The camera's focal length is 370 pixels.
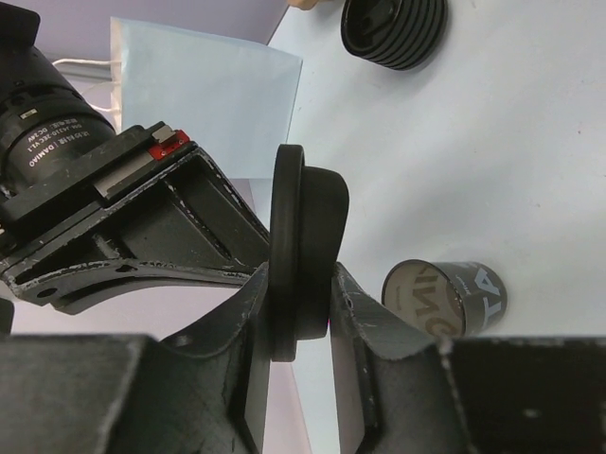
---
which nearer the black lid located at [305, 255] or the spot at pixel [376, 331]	the spot at pixel [376, 331]
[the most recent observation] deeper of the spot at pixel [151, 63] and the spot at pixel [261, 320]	the spot at pixel [151, 63]
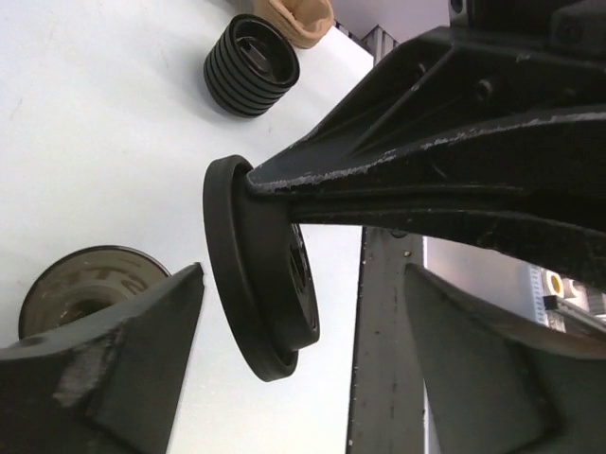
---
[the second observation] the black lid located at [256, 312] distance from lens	11.6cm
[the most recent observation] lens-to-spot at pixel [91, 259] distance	23.9cm
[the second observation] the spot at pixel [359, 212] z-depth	11.7cm
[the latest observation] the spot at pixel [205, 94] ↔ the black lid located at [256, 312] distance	37.1cm
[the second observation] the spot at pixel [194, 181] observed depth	38.4cm
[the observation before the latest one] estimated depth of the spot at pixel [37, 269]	15.4cm
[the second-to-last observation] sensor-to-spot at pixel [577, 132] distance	29.0cm
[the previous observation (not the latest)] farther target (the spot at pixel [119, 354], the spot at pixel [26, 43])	the spot at pixel [26, 43]
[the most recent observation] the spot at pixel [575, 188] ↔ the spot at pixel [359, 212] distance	5.6cm
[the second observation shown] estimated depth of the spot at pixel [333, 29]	61.1cm
